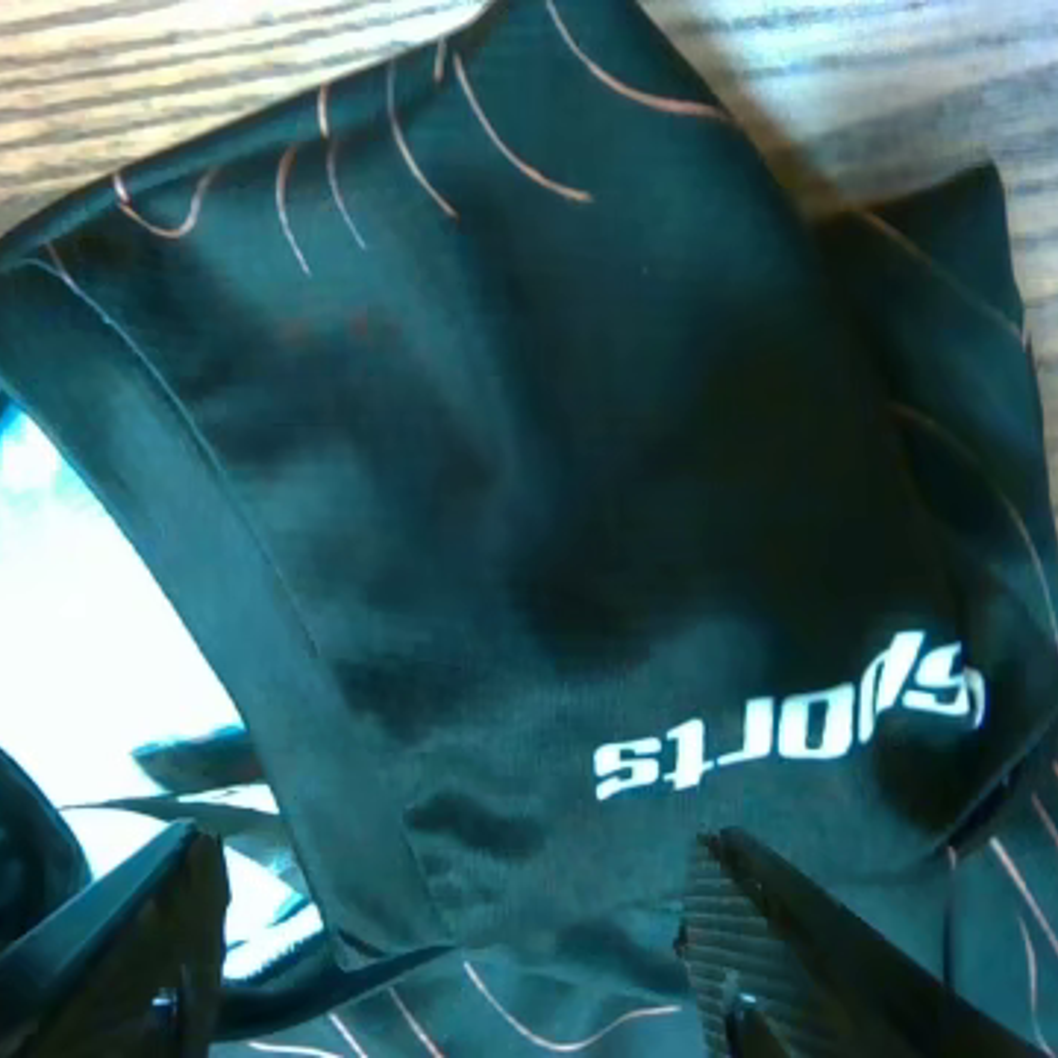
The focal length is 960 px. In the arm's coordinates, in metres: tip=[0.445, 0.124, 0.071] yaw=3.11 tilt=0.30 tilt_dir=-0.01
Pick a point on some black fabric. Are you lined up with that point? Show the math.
Black fabric: at (551, 442)
Where the gripper would land: (519, 716)
Gap right in the picture ≈ -0.001 m
Gap up in the picture ≈ 0.032 m
Picture right, in the arm's axes = (cos(yaw), sin(yaw)) = (cos(3.11), sin(3.11)) = (-1.000, 0.032)
Picture up, in the arm's axes = (-sin(yaw), cos(yaw)) = (-0.032, -1.000)
Move = gap right × picture right + gap up × picture up = -0.001 × (-1.000, 0.032) + 0.032 × (-0.032, -1.000) = (0.000, -0.032) m
Goal = tip + move = (0.445, 0.124) + (0.000, -0.032) = (0.445, 0.092) m
Distance to move = √(0.000² + (-0.032)²) = 0.032 m
Lined up (within 0.02 m)? 0.032 ≥ 0.02, so no
